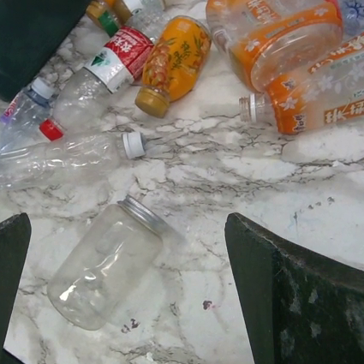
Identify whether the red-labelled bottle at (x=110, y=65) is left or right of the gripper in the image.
Left!

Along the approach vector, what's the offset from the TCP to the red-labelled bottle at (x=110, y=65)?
It's 30.7 cm.

